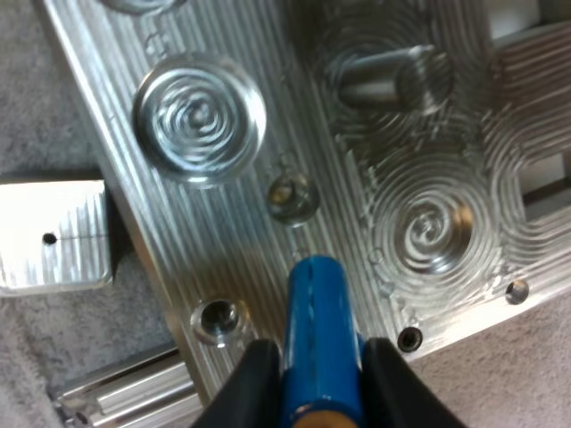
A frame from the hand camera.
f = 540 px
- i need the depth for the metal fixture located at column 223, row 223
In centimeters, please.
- Roughly 17.8 cm.
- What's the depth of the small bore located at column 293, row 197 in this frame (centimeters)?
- Maybe 18.3 cm.
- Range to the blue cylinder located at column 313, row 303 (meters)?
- About 0.124 m from the camera.
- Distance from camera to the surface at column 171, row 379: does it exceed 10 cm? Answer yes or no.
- Yes.
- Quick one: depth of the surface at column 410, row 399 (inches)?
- Somewhere near 3.2 in.
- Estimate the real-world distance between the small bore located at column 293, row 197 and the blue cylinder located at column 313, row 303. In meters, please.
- It comes to 0.065 m.
